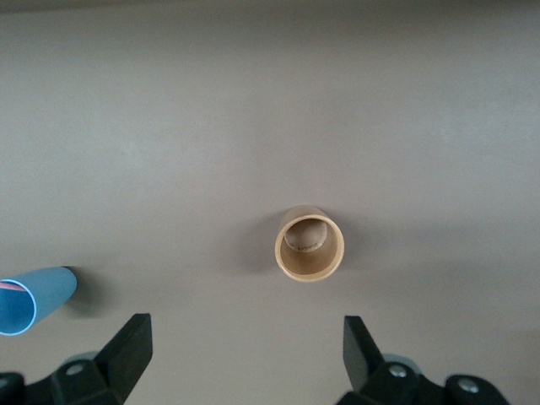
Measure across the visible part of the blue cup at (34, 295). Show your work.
Physical size ~ 7.2 cm
Edges: (28, 272), (42, 319)
Apparent size = sqrt((42 - 28)**2 + (319 - 272)**2) = 49 px
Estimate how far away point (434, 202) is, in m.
0.49
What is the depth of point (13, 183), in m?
0.52
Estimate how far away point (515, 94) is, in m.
0.47
